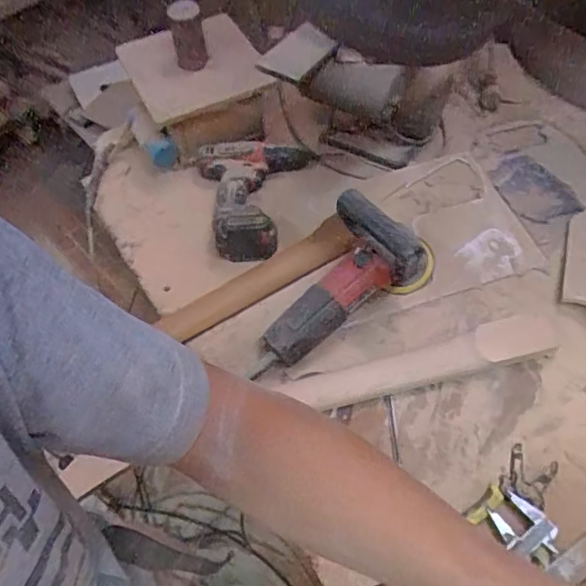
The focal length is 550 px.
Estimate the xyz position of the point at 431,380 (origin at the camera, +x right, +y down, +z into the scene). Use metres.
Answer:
(0.179, 0.113, 0.716)

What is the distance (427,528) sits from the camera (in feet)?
1.028

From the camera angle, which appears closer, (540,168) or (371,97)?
(371,97)

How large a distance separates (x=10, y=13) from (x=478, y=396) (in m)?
1.717

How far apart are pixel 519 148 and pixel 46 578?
2.975 ft

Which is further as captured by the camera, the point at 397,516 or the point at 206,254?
the point at 206,254

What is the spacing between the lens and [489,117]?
3.218ft

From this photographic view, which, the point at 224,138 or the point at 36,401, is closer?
the point at 36,401

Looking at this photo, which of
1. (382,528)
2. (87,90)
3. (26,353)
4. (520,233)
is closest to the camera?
(26,353)

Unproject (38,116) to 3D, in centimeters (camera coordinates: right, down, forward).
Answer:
(-76.3, -53.0, 165.9)

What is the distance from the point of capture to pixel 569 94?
3.030 ft

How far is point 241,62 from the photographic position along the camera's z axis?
2.869ft

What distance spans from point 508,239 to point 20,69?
1.522 meters

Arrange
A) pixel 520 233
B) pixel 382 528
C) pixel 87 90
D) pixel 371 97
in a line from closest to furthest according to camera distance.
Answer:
1. pixel 382 528
2. pixel 371 97
3. pixel 520 233
4. pixel 87 90

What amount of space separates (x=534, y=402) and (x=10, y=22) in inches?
68.68

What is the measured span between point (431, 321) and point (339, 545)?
47.5 centimetres

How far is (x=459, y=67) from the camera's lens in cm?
93.7

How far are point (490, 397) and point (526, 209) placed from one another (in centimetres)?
31.4

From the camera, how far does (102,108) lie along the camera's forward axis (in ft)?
4.964

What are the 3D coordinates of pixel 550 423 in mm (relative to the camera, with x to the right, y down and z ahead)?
(323, 164, 694)

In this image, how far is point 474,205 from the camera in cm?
85.8

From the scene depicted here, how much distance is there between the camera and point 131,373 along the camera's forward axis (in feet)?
0.984

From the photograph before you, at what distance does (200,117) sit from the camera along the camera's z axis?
0.839 meters
